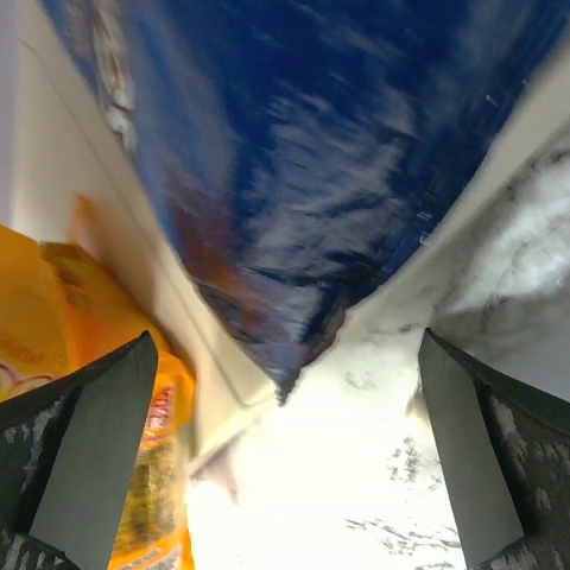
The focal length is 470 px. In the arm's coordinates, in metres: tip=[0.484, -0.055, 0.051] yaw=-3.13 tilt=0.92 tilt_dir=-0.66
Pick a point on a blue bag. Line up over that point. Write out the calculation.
Blue bag: at (315, 178)
Going straight down, the gripper lands at: (286, 349)
Gap right in the picture ~ 0.050 m
Gap up in the picture ~ 0.060 m
Picture right, in the arm's axes = (cos(yaw), sin(yaw)) = (cos(-3.13), sin(-3.13)) = (-1.000, -0.012)
Picture up, in the arm's axes = (-sin(yaw), cos(yaw)) = (0.012, -1.000)
Move = gap right * picture right + gap up * picture up = 0.050 * (-1.000, -0.012) + 0.060 * (0.012, -1.000) = (-0.049, -0.061) m
New position = tip + move = (0.484, -0.055) + (-0.049, -0.061) = (0.435, -0.116) m
Length of the move = sqrt((-0.049)**2 + (-0.061)**2) = 0.078 m
Lined up already (within 0.02 m)? 0.078 >= 0.02, so no
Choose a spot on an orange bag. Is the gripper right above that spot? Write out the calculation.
Orange bag: at (6, 344)
Going straight down, the gripper lands at: (286, 349)
Gap right in the picture ~ -0.137 m
Gap up in the picture ~ -0.028 m
Picture right, in the arm's axes = (cos(yaw), sin(yaw)) = (cos(-3.13), sin(-3.13)) = (-1.000, -0.012)
Picture up, in the arm's axes = (-sin(yaw), cos(yaw)) = (0.012, -1.000)
Move = gap right * picture right + gap up * picture up = -0.137 * (-1.000, -0.012) + (-0.028) * (0.012, -1.000) = (0.137, 0.030) m
New position = tip + move = (0.484, -0.055) + (0.137, 0.030) = (0.621, -0.025) m
Length of the move = sqrt(0.137**2 + 0.030**2) = 0.140 m
Lined up (within 0.02 m)? 0.140 >= 0.02, so no
